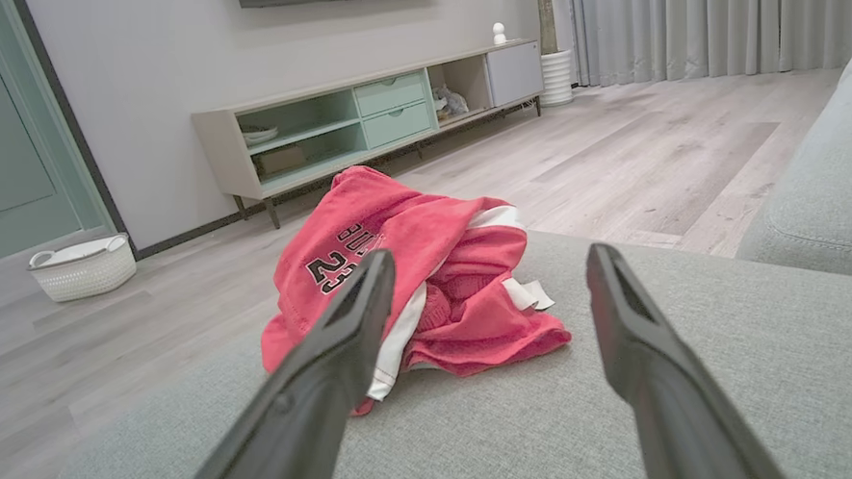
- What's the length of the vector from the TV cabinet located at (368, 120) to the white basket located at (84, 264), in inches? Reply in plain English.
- The Euclidean distance from the TV cabinet located at (368, 120) to the white basket located at (84, 264) measures 48 in.
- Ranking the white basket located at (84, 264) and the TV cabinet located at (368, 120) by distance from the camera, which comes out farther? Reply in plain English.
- Checking the white basket located at (84, 264) against the TV cabinet located at (368, 120), the farther from the camera turns out to be the TV cabinet.
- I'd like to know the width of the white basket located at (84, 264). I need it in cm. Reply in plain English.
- The physical width of the white basket located at (84, 264) comes out to 19 cm.
